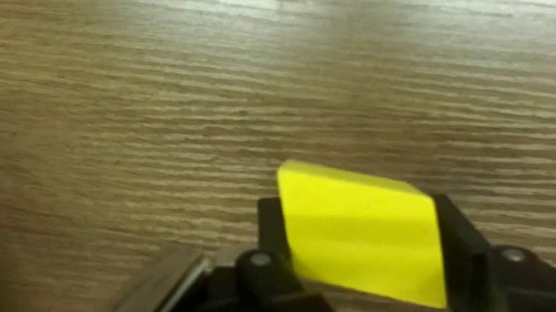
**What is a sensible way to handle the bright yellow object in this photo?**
Hold it by opposite sides with steady, moderate pressure so it doesn't slip or get squashed.

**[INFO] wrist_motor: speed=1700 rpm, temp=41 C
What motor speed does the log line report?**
1700 rpm

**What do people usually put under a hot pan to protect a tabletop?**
A trivet or heatproof mat

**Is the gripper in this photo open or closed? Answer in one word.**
Closed

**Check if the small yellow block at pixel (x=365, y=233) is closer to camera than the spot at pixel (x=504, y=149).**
yes

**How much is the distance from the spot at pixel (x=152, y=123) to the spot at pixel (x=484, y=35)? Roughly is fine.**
116 mm

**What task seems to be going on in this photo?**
A black gripper seems to be picking up or placing a yellow block over a wood-grain surface.

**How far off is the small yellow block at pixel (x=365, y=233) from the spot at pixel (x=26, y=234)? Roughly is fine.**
134 mm

